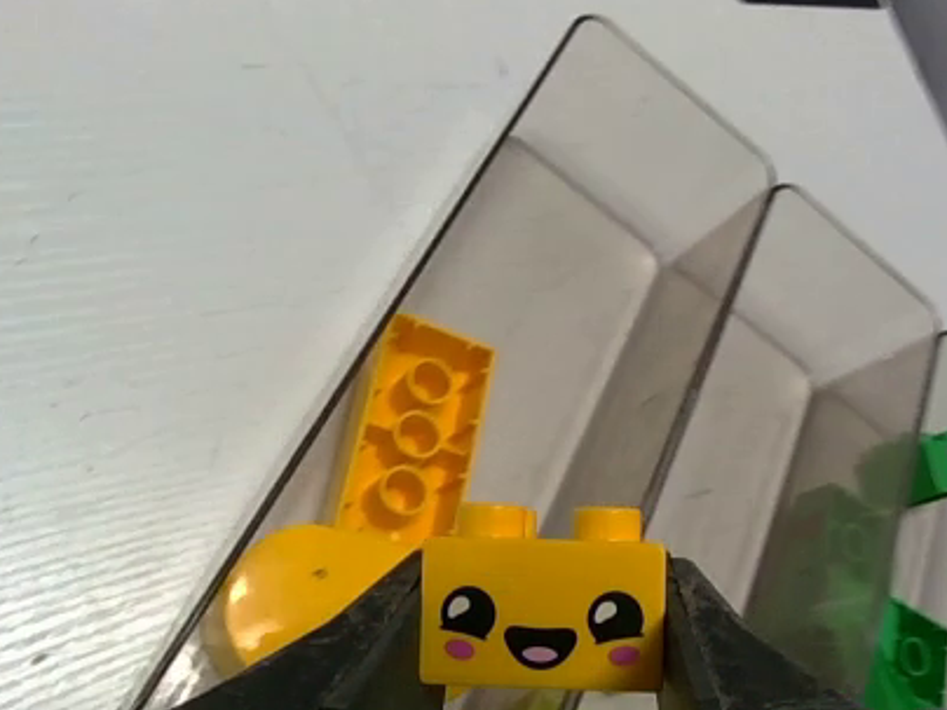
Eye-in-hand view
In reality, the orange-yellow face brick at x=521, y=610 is 2.0 centimeters wide.
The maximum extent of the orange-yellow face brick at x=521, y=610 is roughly 3.2 centimeters.
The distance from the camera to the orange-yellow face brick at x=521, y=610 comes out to 12.2 centimeters.
